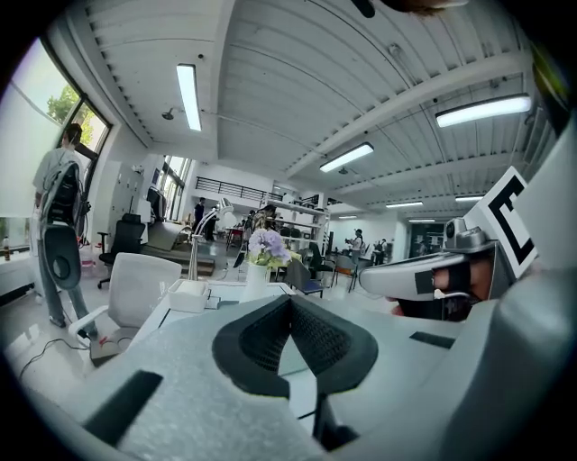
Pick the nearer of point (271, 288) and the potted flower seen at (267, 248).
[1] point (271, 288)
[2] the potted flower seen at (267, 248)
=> [2] the potted flower seen at (267, 248)
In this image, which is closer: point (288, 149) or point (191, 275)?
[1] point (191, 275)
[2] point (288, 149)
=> [1] point (191, 275)
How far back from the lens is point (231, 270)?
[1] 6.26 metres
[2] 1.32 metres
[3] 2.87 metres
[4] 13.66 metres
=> [3] 2.87 metres
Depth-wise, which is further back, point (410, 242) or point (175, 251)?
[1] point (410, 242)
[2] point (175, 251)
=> [1] point (410, 242)
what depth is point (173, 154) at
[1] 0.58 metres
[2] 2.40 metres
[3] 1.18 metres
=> [2] 2.40 metres
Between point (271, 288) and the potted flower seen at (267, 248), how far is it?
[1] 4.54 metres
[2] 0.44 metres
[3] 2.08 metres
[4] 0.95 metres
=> [2] 0.44 metres
